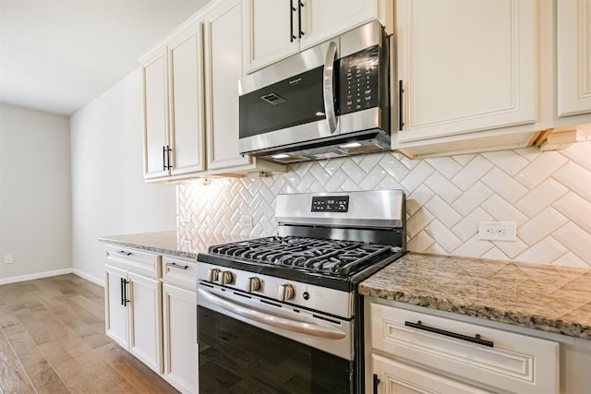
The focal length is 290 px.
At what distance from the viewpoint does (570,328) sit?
668 mm

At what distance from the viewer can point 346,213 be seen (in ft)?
5.18

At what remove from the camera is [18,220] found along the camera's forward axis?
4.46 meters

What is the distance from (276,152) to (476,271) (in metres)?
1.09

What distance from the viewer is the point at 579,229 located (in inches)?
44.0

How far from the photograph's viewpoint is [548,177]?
1169 mm

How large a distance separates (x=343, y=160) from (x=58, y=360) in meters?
2.66

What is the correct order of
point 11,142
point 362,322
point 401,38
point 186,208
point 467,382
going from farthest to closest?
point 11,142, point 186,208, point 401,38, point 362,322, point 467,382

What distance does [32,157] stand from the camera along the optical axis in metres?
4.60

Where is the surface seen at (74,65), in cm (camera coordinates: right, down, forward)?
(-245, -145, 320)

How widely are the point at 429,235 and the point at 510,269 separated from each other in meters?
0.36

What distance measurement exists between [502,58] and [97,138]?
4869 millimetres

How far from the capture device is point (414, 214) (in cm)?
147

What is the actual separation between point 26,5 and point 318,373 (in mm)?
3207

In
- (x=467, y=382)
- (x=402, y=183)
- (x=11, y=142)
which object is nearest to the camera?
(x=467, y=382)

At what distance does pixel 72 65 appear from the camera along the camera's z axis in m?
3.20

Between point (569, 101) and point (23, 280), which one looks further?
point (23, 280)

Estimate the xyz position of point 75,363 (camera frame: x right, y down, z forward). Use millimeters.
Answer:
(-1688, 1274, 2211)

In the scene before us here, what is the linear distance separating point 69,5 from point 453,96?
9.18 ft

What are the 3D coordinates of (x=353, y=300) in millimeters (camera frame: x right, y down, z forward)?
(192, 344, 958)

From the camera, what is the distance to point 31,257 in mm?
4578

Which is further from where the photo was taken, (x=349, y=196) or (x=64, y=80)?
(x=64, y=80)

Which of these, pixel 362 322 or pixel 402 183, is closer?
pixel 362 322
